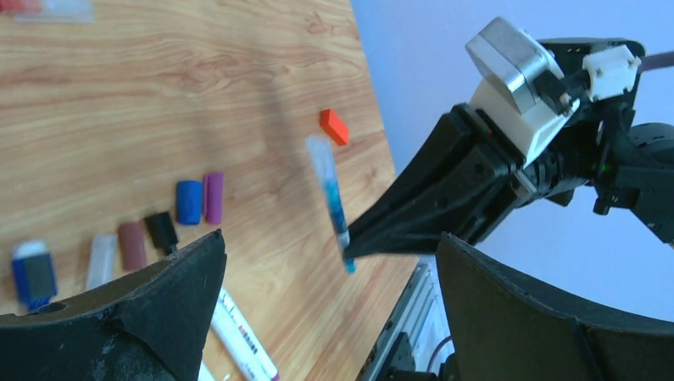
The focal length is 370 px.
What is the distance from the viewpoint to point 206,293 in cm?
12.4

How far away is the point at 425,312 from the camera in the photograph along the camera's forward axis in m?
0.69

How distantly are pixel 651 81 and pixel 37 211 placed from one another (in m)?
0.72

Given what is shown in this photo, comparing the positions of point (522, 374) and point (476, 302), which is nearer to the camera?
point (522, 374)

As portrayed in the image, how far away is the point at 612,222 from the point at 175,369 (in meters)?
0.71

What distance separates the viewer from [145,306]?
0.274 feet

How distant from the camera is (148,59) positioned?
264mm

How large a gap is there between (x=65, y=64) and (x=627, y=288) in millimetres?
804

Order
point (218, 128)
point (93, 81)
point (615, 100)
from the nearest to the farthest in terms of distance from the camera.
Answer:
1. point (93, 81)
2. point (615, 100)
3. point (218, 128)

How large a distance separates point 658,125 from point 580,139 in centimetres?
6.0

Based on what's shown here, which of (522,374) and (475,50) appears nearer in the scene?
(522,374)

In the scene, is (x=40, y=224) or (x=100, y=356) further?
(x=40, y=224)

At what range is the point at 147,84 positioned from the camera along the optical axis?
25.9 centimetres

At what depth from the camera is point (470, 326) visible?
11.2 centimetres

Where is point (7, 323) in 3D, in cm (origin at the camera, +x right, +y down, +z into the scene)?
(-5.1, 2.1, 5.6)

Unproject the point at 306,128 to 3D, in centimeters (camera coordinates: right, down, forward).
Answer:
(-3.6, -7.3, 43.4)

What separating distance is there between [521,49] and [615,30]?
1.636ft

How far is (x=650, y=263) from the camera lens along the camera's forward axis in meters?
0.59

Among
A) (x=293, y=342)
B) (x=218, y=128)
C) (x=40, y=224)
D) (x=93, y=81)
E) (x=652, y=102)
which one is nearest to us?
(x=40, y=224)

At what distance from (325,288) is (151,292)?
1.111ft

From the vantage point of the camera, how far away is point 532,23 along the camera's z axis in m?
0.58

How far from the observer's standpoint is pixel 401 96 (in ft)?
2.26

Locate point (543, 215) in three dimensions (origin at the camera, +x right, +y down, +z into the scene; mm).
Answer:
(363, 44, 644)
